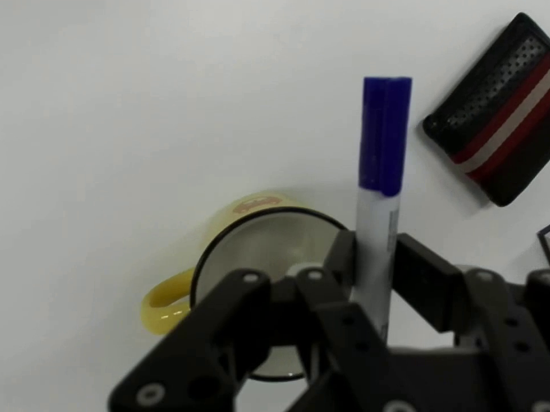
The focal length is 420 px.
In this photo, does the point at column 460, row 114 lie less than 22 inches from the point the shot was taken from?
yes
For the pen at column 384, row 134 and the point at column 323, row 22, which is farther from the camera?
point at column 323, row 22
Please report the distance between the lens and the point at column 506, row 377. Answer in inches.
3
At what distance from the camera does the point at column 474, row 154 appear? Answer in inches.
11
